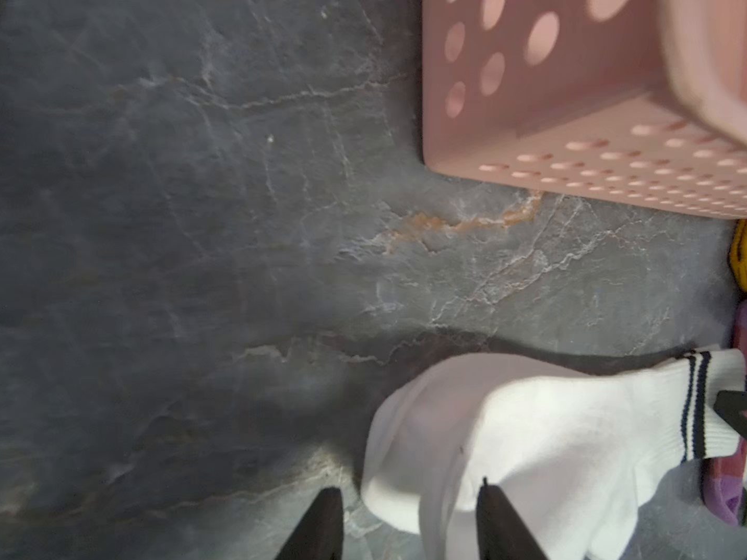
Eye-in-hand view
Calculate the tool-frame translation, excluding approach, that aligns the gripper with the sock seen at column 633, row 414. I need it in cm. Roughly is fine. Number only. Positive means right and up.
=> (12, -4)
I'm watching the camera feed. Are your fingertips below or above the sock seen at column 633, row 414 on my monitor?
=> below
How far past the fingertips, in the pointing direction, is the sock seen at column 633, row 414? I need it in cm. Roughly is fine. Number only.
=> 8
